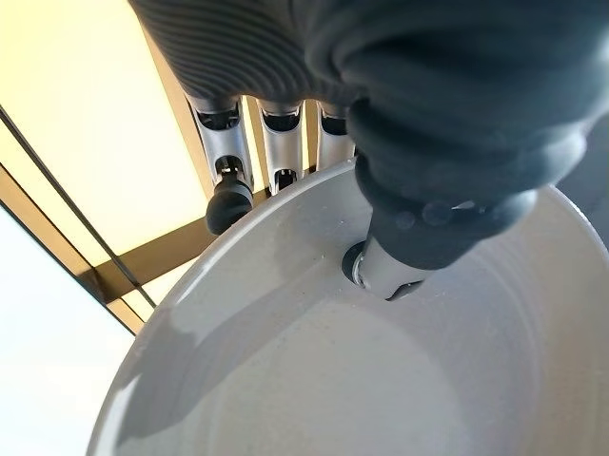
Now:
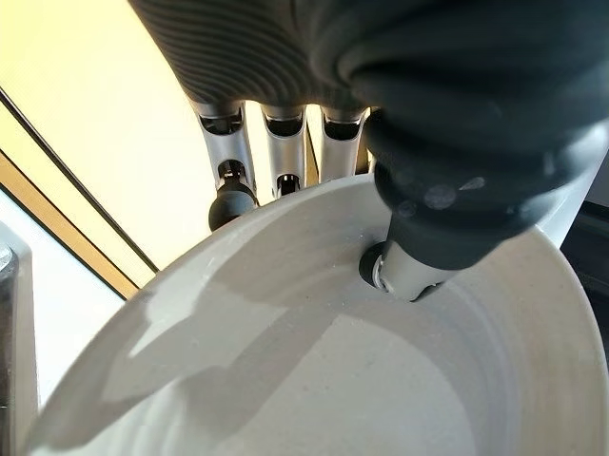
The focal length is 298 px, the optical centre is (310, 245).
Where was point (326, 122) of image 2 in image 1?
on the gripper
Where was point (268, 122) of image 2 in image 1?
on the gripper
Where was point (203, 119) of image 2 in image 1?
on the gripper
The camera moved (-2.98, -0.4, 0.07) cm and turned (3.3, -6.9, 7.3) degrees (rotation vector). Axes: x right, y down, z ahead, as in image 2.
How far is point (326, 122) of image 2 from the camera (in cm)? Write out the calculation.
In image 1: it moves with the camera, so can't triangulate
Depth by eye ≈ 13.0 cm
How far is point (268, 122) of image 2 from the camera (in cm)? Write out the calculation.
In image 1: it moves with the camera, so can't triangulate
Depth by eye ≈ 13.1 cm
